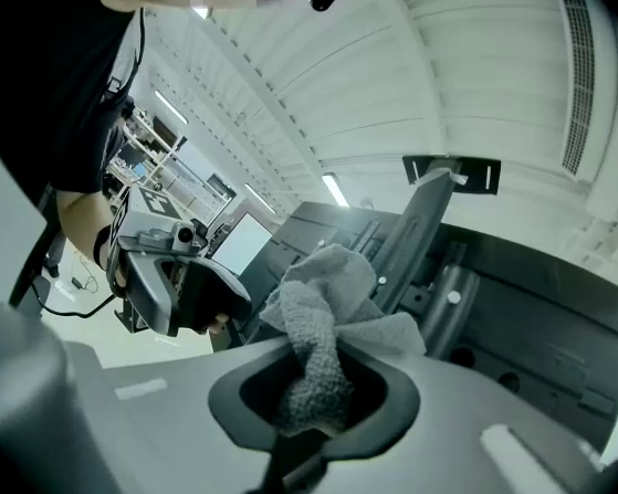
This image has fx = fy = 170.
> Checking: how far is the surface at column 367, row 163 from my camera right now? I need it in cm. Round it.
around 183 cm
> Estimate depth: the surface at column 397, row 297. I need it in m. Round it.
around 0.21 m
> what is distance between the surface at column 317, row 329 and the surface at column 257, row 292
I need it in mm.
around 536 mm
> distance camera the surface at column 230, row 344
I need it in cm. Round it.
around 45 cm
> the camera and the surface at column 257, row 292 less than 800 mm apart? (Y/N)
Y
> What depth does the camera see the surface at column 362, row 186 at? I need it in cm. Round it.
around 225 cm
